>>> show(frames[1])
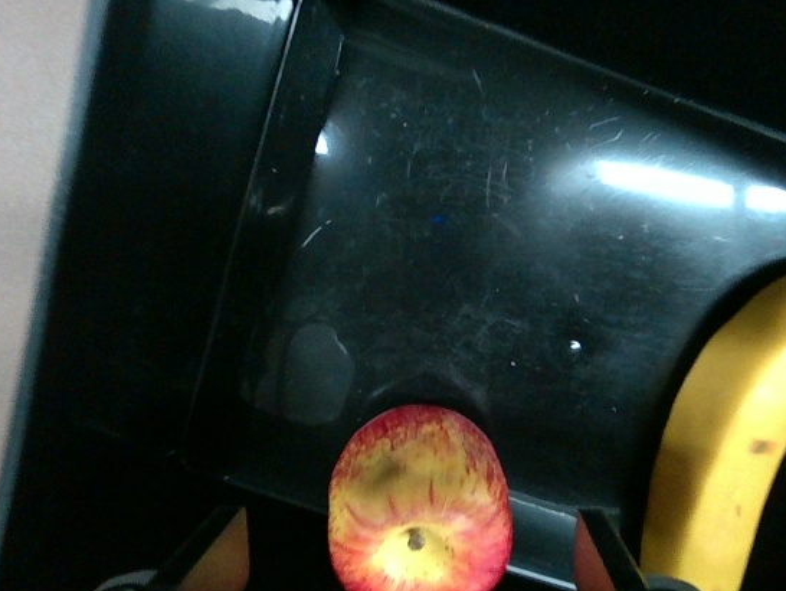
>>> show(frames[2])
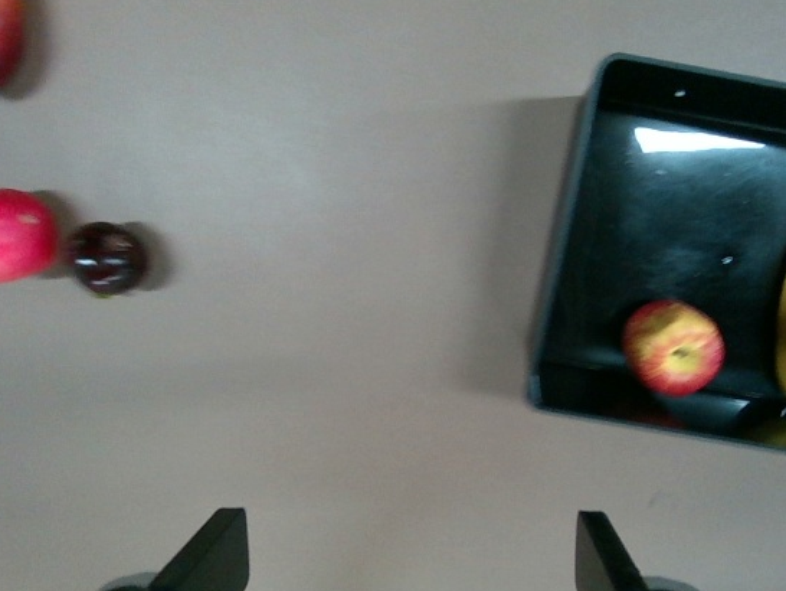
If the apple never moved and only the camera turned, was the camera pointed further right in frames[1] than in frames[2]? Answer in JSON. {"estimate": "yes"}
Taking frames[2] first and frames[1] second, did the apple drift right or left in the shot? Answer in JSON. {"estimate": "left"}
